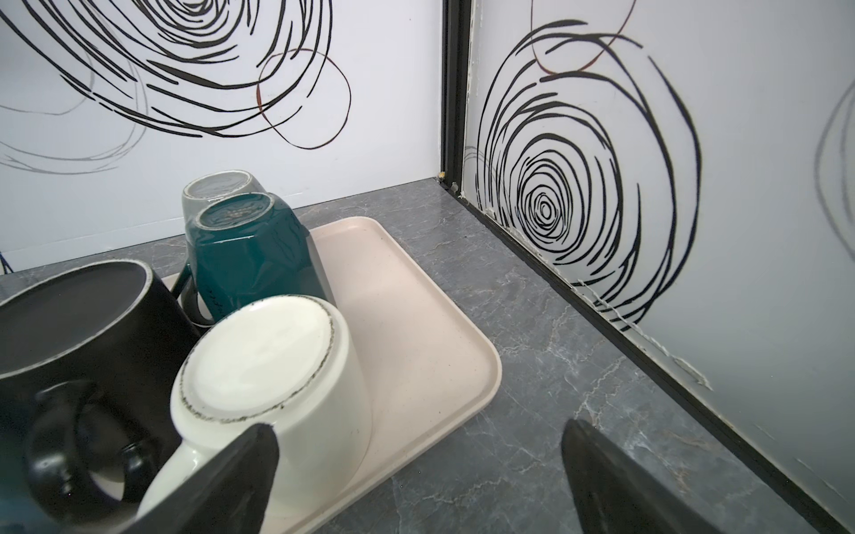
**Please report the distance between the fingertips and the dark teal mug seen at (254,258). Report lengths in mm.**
Approximately 138mm.

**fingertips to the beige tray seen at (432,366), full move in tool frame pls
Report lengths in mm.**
Shift 9mm right, 77mm down and 109mm forward.

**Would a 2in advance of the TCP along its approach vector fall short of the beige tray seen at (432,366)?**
Yes.

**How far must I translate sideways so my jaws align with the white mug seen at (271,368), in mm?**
It comes to 68mm left.

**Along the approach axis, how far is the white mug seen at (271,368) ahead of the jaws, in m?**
Estimated 0.040m.

